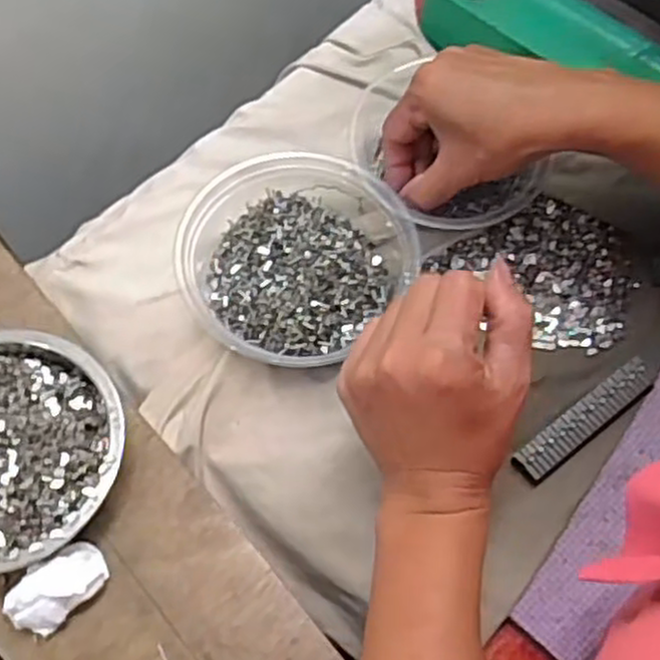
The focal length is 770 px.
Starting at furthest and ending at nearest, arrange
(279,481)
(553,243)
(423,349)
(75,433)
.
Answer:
(553,243), (279,481), (75,433), (423,349)

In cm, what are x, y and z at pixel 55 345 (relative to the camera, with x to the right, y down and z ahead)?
(-14.2, 0.8, 40.0)

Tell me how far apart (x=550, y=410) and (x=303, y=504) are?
0.151m

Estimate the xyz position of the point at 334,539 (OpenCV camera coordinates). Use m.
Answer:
(0.003, 0.114, 0.414)

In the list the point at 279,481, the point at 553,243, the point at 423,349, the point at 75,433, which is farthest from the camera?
the point at 553,243

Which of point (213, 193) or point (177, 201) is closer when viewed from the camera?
point (213, 193)

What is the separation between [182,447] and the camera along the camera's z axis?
1.402ft

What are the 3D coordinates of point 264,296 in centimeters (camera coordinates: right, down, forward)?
(-3.7, -1.9, 43.9)

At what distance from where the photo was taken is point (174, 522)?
38.6 centimetres

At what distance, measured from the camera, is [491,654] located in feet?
1.286

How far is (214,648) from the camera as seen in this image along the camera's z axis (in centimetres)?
36.1

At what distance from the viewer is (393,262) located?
46.9 cm

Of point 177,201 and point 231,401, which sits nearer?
point 231,401

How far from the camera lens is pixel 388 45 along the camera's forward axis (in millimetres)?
550

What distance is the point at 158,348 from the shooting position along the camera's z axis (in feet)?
1.534

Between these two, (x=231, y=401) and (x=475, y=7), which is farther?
(x=475, y=7)

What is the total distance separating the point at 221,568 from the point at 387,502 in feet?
0.309

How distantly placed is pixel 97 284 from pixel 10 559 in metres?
0.190

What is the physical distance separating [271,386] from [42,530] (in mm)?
148

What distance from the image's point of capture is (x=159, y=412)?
1.473ft

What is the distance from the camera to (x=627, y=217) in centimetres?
48.2

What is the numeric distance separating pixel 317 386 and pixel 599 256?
191mm

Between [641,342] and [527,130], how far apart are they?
15.1 cm
